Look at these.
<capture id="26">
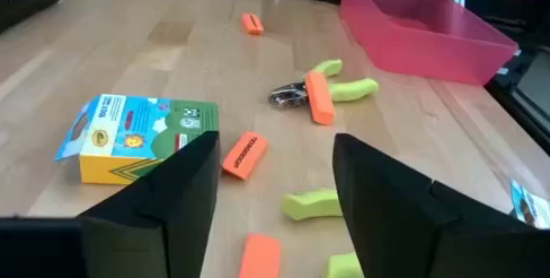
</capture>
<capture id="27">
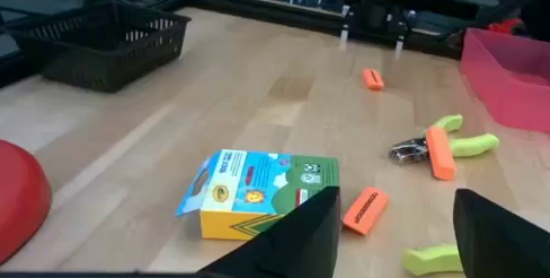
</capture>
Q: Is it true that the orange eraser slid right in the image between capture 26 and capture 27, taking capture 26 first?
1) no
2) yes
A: 2) yes
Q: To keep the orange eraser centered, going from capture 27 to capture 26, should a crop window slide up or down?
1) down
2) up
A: 2) up
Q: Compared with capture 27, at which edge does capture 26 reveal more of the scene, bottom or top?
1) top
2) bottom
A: 2) bottom
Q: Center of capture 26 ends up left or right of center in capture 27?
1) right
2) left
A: 1) right
